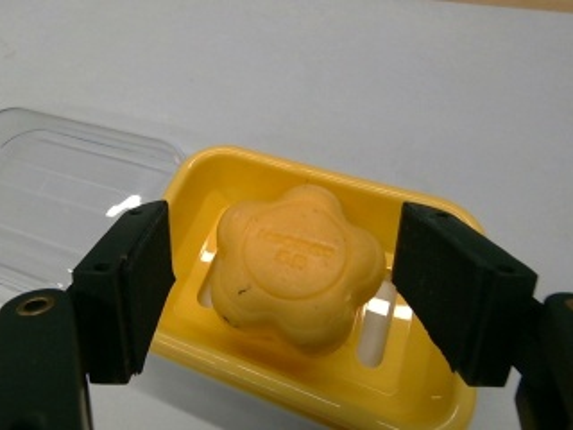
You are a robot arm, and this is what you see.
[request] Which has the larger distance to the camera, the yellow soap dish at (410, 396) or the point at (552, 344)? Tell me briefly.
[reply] Probably the yellow soap dish at (410, 396).
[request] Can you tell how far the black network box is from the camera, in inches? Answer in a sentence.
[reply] This photo doesn't show any black network box.
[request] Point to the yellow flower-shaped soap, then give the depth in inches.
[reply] (298, 264), 5.3 inches
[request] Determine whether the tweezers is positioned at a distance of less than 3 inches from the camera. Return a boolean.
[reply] I can't find the tweezers in this picture.
